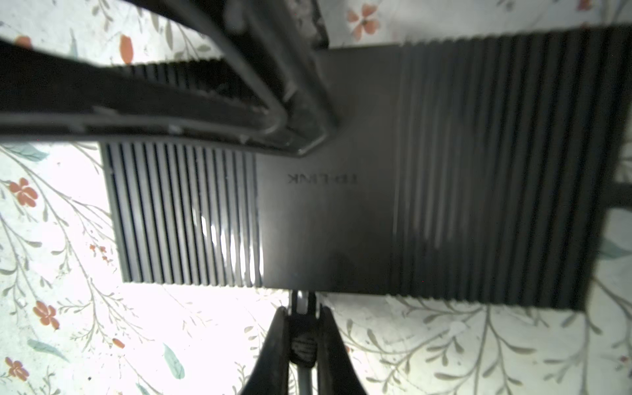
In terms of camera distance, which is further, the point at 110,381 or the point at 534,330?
the point at 110,381

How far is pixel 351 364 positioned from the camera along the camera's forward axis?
0.215ft

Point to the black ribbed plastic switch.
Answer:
[325, 222]

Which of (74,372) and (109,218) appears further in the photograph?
(74,372)

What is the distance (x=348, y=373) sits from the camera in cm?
6.3

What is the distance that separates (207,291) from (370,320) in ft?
0.270

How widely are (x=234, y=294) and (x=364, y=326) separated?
6.5 centimetres

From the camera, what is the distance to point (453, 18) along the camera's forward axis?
7.3 cm

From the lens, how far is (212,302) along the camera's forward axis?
115 mm

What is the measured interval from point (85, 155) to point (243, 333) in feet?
0.369

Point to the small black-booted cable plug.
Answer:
(303, 345)

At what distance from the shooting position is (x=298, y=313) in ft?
0.257

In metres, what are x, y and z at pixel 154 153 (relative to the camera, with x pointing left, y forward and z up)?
(0.045, 0.066, 0.011)

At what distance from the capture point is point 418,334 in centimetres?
10.3

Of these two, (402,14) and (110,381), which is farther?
(110,381)

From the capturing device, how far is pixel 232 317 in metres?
0.116

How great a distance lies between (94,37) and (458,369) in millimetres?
210

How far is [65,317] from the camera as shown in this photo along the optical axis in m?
0.134

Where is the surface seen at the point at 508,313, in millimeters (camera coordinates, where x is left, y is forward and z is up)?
(-88, 95, -48)
